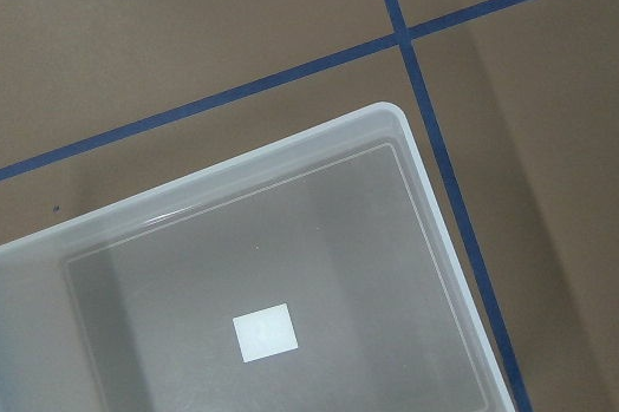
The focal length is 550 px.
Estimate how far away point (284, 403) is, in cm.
42.5
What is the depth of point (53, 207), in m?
0.463
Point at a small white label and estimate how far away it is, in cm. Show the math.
Position in the image: (265, 332)
Edge pixels: (239, 340), (292, 325)
Size in the image = √((292 - 239)² + (340 - 325)²) = 55 px
Real size ≈ 4.5 cm
Distance = focal length × real size / size in the image = 550 × 4.5 / 55 = 45.0 cm
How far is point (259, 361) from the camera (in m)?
0.430
